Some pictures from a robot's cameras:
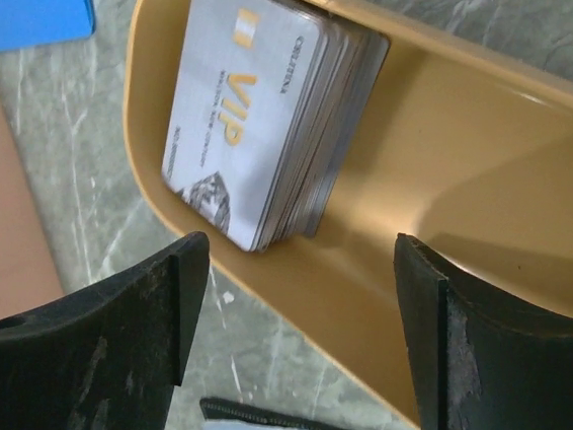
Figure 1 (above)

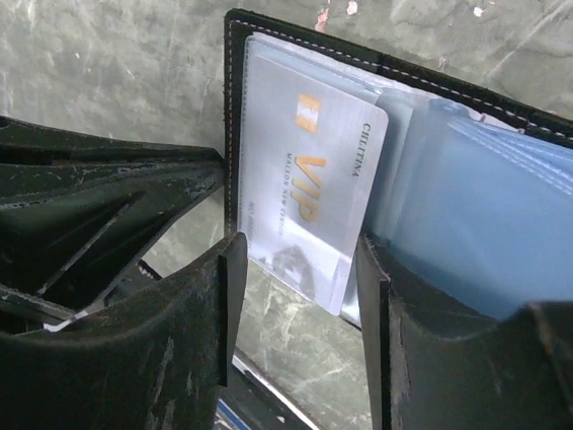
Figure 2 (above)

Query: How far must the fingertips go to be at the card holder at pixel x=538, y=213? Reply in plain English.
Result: It's 7.4 centimeters.
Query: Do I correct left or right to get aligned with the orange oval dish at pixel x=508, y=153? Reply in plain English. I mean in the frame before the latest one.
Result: Right, no doubt.
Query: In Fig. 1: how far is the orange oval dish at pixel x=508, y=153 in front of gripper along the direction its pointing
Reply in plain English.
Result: About 1.3 centimeters, forward only.
